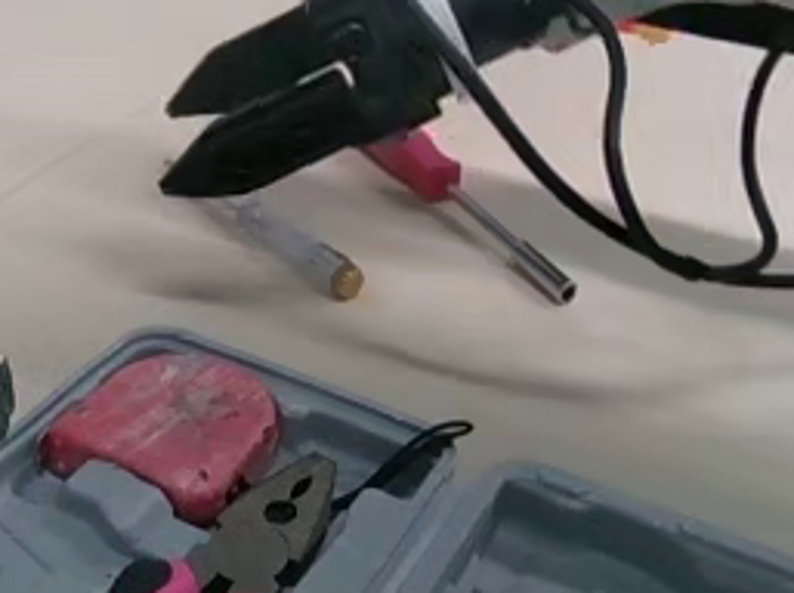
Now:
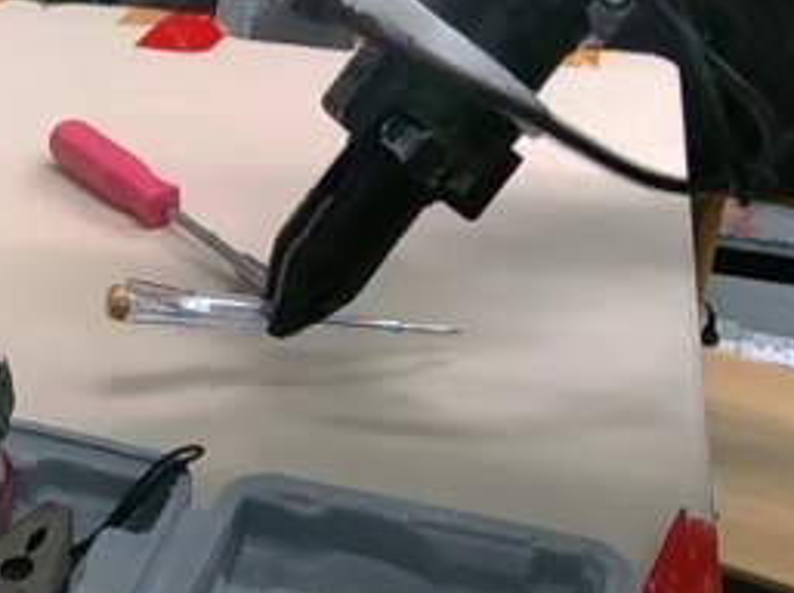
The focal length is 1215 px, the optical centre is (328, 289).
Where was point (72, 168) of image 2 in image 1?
hidden
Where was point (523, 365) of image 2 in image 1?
out of view
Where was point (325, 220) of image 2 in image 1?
moved
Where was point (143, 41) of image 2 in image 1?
hidden
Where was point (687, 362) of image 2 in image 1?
out of view
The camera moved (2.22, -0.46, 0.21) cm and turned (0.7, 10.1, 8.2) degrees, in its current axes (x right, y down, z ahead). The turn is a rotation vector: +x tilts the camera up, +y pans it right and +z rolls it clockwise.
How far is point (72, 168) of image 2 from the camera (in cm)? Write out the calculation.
In image 1: hidden, so can't triangulate
Depth ≈ 55.4 cm
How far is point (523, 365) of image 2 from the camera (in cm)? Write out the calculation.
In image 1: out of view, so can't triangulate
Depth ≈ 44.8 cm
